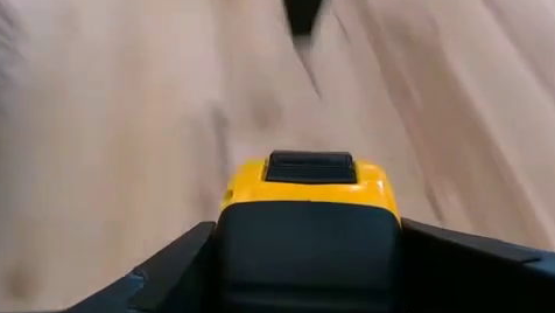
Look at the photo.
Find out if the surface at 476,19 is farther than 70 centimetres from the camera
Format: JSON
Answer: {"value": false}
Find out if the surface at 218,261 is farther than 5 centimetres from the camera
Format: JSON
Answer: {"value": true}
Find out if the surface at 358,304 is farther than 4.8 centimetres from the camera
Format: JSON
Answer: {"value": true}
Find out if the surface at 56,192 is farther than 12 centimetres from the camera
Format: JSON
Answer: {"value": true}
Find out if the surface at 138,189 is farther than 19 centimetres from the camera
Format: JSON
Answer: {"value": true}
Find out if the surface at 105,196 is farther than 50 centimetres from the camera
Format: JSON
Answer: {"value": false}
